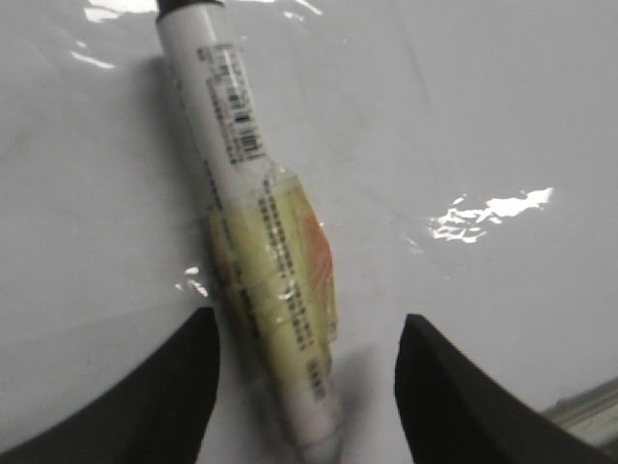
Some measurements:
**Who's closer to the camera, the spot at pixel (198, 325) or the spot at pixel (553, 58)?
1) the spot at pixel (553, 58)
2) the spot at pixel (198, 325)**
2) the spot at pixel (198, 325)

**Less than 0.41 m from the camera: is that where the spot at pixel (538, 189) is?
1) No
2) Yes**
2) Yes

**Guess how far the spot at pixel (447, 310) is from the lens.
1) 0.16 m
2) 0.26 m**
1) 0.16 m

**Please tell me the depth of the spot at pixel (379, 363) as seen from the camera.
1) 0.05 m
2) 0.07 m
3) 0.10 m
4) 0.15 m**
4) 0.15 m

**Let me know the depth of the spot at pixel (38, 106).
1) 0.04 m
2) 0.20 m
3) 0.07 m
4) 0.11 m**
4) 0.11 m

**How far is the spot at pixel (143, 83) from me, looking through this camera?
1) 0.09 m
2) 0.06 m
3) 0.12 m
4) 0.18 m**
3) 0.12 m

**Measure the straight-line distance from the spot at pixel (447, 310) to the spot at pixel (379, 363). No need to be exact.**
0.03 m

